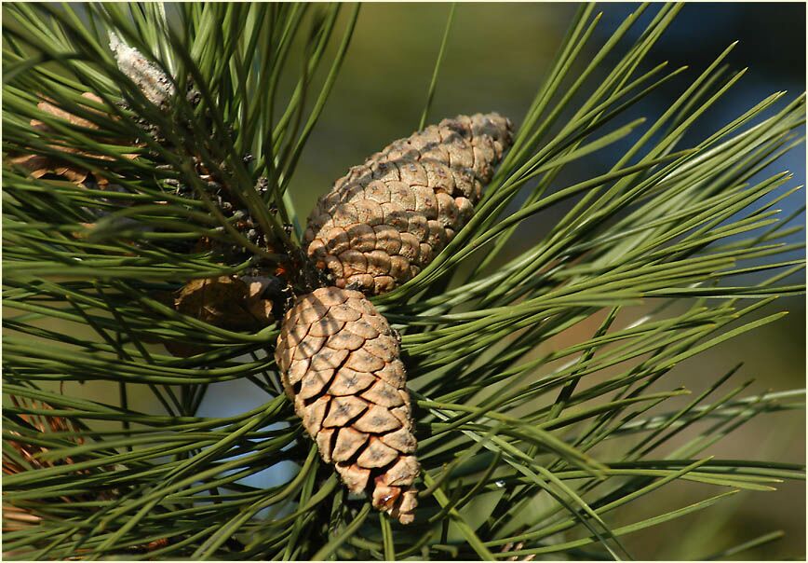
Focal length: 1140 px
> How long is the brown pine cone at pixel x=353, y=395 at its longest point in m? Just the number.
0.065
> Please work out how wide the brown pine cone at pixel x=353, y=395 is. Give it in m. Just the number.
0.030
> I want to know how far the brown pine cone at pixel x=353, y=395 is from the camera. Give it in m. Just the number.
0.299
